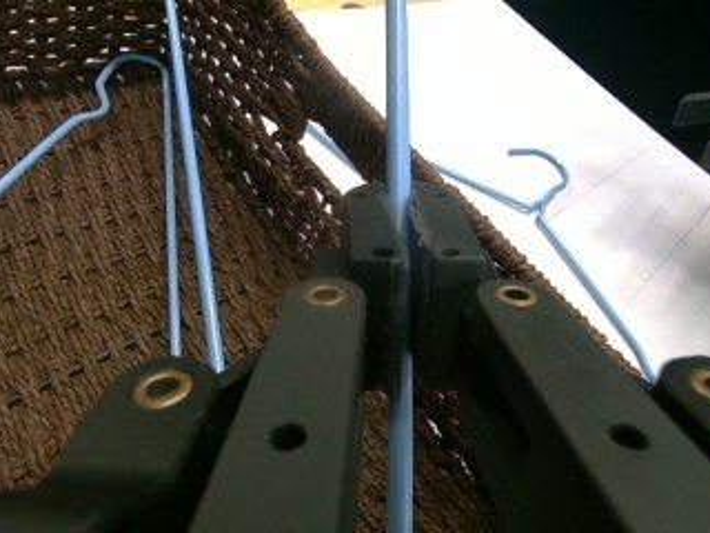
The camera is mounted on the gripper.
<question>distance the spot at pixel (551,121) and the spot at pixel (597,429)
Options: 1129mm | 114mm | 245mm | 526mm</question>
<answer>526mm</answer>
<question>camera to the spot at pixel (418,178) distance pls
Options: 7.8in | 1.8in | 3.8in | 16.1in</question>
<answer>7.8in</answer>
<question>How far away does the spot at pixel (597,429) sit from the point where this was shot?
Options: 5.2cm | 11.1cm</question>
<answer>5.2cm</answer>
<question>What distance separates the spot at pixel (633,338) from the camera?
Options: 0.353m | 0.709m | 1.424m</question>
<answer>0.353m</answer>
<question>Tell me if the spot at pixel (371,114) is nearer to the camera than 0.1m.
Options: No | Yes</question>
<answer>No</answer>
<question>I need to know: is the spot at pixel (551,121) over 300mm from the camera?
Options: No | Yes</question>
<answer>Yes</answer>
